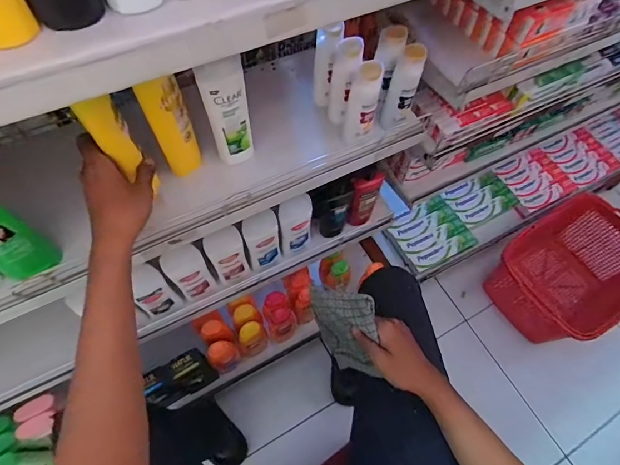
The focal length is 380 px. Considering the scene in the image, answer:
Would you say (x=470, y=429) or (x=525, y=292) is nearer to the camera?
(x=470, y=429)

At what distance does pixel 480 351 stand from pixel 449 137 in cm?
72.5

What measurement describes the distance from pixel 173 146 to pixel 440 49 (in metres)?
0.48

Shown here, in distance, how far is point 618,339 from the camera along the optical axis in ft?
3.48

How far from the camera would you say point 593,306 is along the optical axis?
3.647 ft

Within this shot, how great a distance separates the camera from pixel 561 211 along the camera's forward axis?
1.09 m

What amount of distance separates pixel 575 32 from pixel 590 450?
1.01 metres

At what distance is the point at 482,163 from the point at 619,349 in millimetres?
695

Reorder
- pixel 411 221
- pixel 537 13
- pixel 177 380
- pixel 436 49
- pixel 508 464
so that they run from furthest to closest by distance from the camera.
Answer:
pixel 411 221
pixel 177 380
pixel 436 49
pixel 537 13
pixel 508 464

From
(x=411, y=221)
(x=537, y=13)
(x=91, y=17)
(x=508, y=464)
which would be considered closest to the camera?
(x=91, y=17)

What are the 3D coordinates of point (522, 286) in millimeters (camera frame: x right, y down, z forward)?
(665, 170, 1178)

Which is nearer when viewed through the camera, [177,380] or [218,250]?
[218,250]

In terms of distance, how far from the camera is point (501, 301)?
3.895ft

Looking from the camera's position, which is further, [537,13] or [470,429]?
[537,13]

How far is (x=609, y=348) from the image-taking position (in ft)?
3.52

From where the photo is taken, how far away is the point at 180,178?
53.0 cm

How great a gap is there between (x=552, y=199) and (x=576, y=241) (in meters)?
0.14

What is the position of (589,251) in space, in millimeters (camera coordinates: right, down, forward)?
(820, 56, 1097)

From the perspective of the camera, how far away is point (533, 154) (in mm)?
1193

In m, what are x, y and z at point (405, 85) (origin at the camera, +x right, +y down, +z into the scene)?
(0.129, -0.198, 0.514)

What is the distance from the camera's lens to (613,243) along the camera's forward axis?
1.05 m

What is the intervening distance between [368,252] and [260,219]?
0.53 metres

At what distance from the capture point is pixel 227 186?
1.827ft
